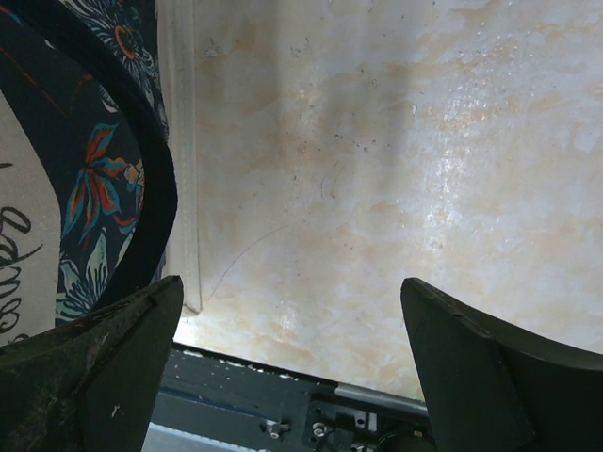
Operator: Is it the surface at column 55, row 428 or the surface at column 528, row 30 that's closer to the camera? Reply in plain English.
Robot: The surface at column 55, row 428 is nearer the lens.
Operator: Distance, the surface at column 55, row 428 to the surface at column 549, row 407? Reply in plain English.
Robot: About 9.2 cm apart.
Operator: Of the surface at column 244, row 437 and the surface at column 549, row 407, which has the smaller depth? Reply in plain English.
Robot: The nearer one is the surface at column 549, row 407.
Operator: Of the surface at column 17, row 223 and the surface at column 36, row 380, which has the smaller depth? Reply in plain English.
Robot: It's the surface at column 36, row 380.
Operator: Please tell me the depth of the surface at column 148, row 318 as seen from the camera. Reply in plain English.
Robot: 11.4 cm, roughly.
